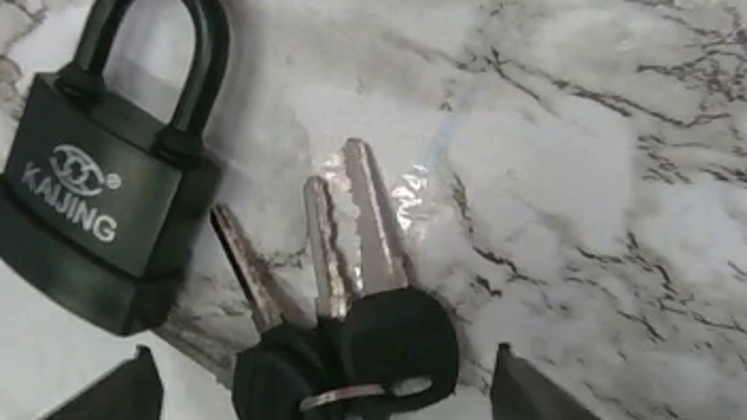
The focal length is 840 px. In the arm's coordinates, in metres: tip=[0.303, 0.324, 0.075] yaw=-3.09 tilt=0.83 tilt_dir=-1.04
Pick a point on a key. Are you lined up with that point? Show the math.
Key: at (400, 338)
Spot straight below the gripper: (422, 328)
Gap right in the picture ≈ -0.005 m
Gap up in the picture ≈ -0.003 m
Picture right, in the arm's axes = (cos(yaw), sin(yaw)) = (cos(-3.09), sin(-3.09)) = (-0.999, -0.052)
Picture up, in the arm's axes = (-sin(yaw), cos(yaw)) = (0.052, -0.999)
Move = gap right × picture right + gap up × picture up = -0.005 × (-0.999, -0.052) + (-0.003) × (0.052, -0.999) = (0.005, 0.003) m
New position = tip + move = (0.303, 0.324) + (0.005, 0.003) = (0.308, 0.327) m
Length of the move = √(0.005² + 0.003²) = 0.006 m
Lined up (within 0.02 m)? 0.006 < 0.02, so yes
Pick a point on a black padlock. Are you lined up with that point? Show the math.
Black padlock: at (96, 202)
Spot straight below the gripper: (422, 328)
Gap right in the picture ≈ -0.078 m
Gap up in the picture ≈ 0.027 m
Picture right, in the arm's axes = (cos(yaw), sin(yaw)) = (cos(-3.09), sin(-3.09)) = (-0.999, -0.052)
Picture up, in the arm's axes = (-sin(yaw), cos(yaw)) = (0.052, -0.999)
Move = gap right × picture right + gap up × picture up = -0.078 × (-0.999, -0.052) + 0.027 × (0.052, -0.999) = (0.079, -0.023) m
New position = tip + move = (0.303, 0.324) + (0.079, -0.023) = (0.382, 0.301) m
Length of the move = √(0.079² + (-0.023)²) = 0.082 m
Lined up (within 0.02 m)? 0.082 ≥ 0.02, so no
